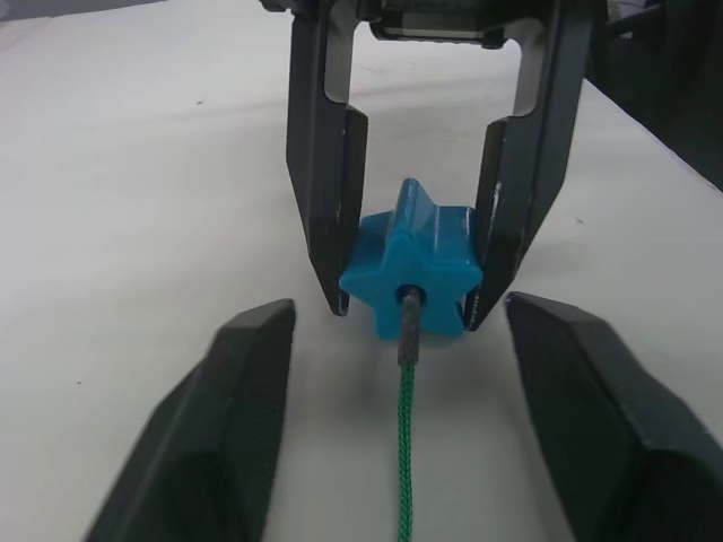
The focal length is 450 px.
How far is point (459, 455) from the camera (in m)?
0.089
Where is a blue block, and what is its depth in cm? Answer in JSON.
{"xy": [418, 245], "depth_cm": 8.9}
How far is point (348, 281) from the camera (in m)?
0.096
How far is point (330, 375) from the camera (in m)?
0.108
